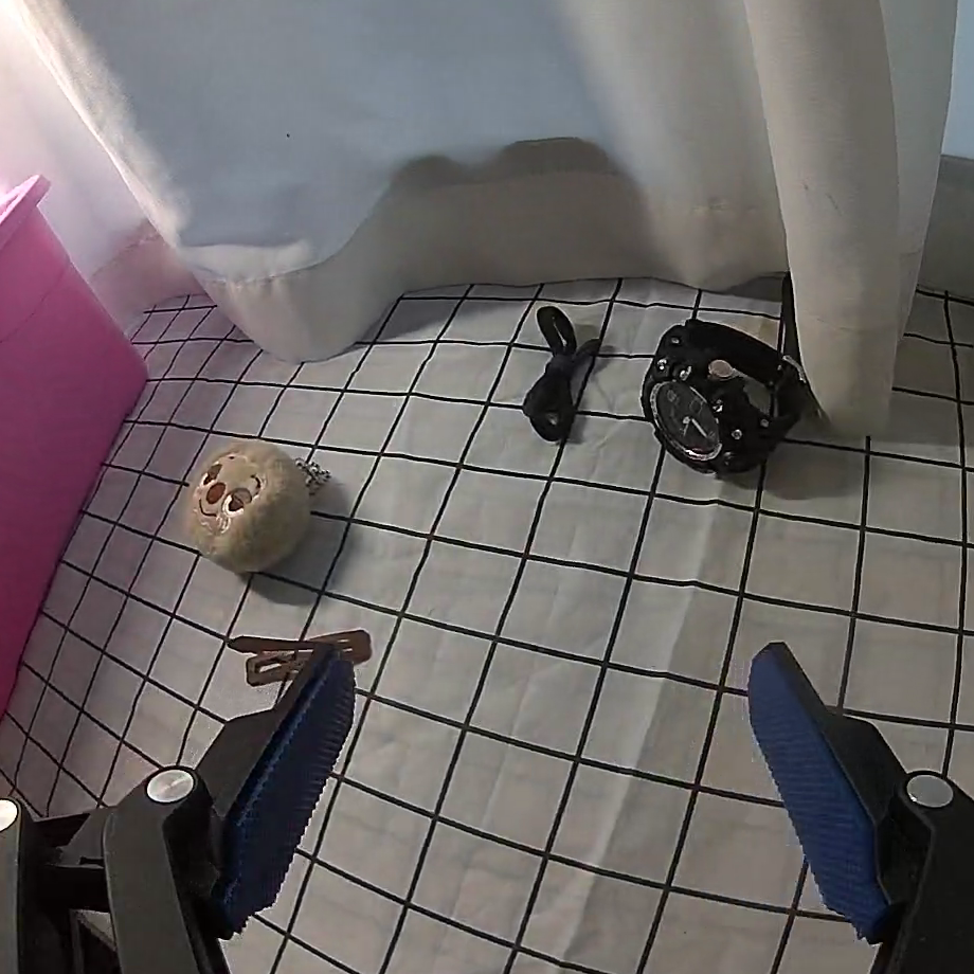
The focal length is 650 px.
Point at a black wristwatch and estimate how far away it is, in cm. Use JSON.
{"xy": [711, 400], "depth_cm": 24.5}
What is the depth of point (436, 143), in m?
0.314
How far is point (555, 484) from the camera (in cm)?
29.6
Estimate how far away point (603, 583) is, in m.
0.266
